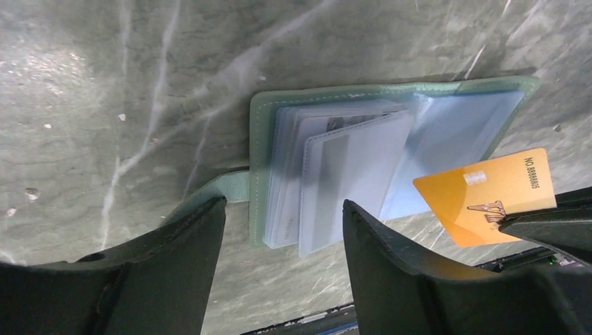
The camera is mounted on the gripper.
Hey, is the hand aimed at the orange-yellow credit card @ (500, 186) to within about 2 inches? Reply YES or NO. NO
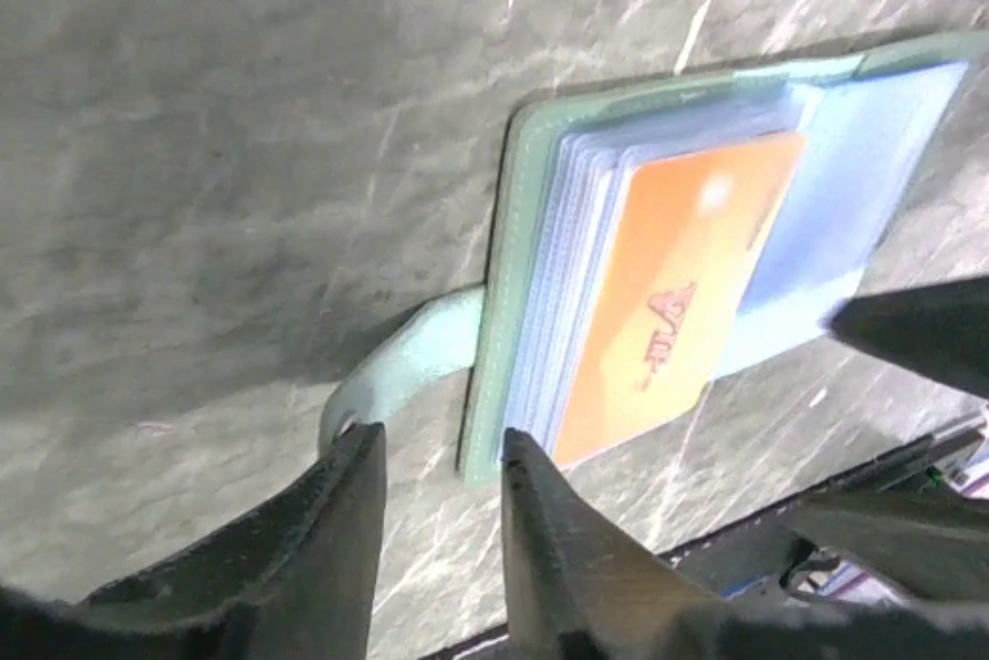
Hey, is the hand aimed at the orange card @ (704, 195) to within about 1.3 inches? Reply YES or NO. NO
